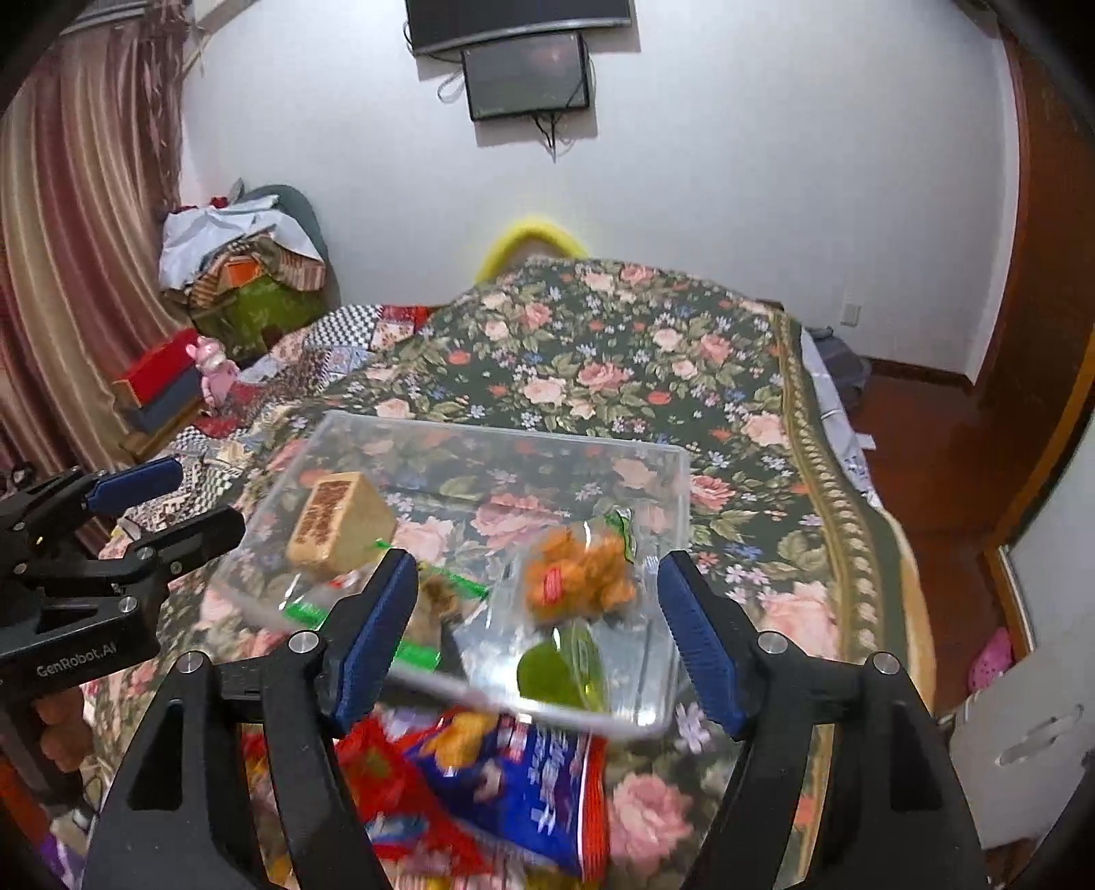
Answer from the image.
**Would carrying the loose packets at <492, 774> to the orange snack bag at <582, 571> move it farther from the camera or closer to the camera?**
farther

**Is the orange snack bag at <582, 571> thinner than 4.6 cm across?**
no

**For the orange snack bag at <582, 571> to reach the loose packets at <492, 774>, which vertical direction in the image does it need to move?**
down

